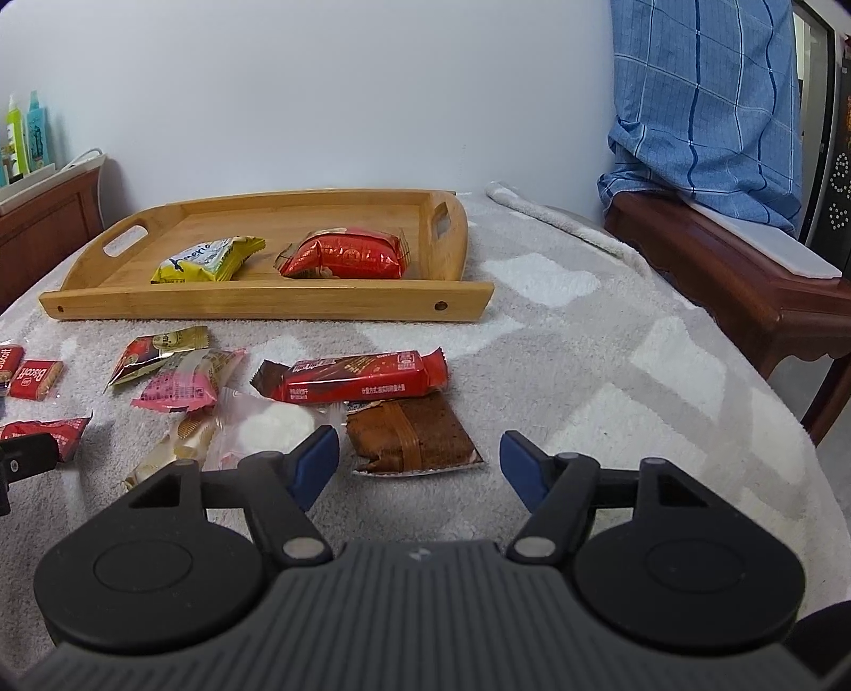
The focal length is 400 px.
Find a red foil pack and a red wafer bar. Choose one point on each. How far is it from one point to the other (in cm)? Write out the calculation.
Red foil pack: pixel (347, 254), depth ≈ 24.7 cm
Red wafer bar: pixel (357, 378), depth ≈ 18.1 cm
Gap across the image ≈ 7.4 cm
Depth gap = 24.7 − 18.1 = 6.6 cm
Straight-line distance = √(gap across the image² + depth gap²) = √(7.4² + 6.6²) = 9.9 cm
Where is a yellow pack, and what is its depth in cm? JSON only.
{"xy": [210, 260], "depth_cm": 26.8}
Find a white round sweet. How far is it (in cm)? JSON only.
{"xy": [271, 426], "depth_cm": 16.0}
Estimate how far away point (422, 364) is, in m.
0.187
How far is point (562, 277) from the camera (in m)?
0.318
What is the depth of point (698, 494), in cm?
6.6
